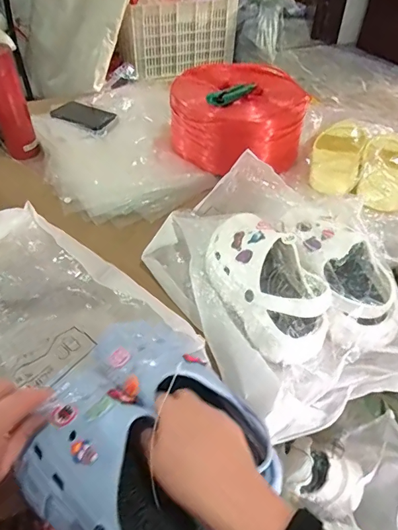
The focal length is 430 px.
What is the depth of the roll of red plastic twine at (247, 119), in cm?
90.2
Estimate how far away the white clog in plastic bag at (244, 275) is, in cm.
59.4
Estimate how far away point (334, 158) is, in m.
0.80
